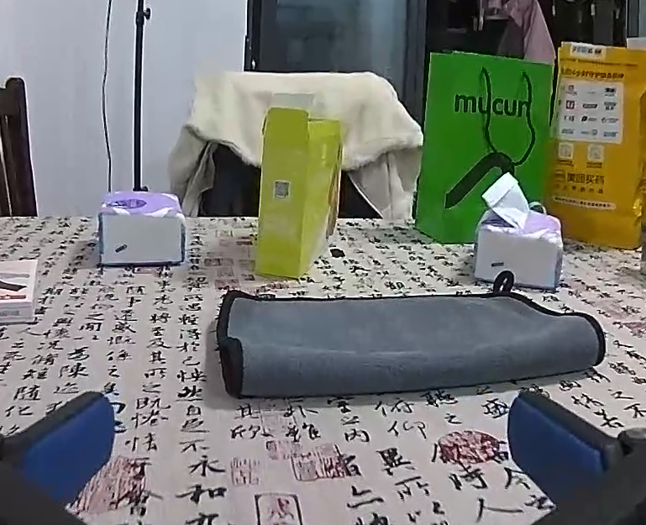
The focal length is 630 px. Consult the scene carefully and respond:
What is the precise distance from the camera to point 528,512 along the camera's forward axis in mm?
299

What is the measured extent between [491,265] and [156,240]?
37.7 centimetres

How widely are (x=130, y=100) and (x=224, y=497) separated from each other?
1.805 metres

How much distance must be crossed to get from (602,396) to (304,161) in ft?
1.228

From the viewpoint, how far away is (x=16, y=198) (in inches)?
50.12

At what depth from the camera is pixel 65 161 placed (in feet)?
5.867

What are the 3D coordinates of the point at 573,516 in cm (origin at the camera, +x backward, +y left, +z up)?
(-7.2, -3.2, -3.3)

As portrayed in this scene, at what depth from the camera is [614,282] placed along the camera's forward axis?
70.5 cm

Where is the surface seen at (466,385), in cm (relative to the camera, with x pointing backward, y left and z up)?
(-44.2, -10.4, -8.9)

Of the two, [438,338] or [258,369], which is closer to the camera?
[258,369]

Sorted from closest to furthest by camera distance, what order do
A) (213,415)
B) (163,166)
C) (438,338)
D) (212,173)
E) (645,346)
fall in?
(213,415) < (438,338) < (645,346) < (212,173) < (163,166)

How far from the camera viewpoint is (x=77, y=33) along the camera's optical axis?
1793mm

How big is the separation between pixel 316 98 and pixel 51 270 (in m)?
1.117

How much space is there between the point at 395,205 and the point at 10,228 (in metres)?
1.089

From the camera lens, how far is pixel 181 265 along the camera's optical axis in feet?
2.315

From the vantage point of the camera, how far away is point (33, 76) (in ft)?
4.814

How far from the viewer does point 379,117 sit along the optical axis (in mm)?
1637

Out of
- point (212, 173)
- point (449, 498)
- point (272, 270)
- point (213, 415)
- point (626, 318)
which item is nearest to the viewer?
point (449, 498)

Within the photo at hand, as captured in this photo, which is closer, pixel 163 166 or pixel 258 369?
pixel 258 369

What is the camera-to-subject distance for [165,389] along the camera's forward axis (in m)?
0.418

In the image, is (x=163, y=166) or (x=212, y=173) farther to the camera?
(x=163, y=166)

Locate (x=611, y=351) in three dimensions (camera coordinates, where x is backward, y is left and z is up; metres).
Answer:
(-0.507, -0.254, -0.079)

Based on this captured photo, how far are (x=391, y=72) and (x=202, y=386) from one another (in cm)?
212.7
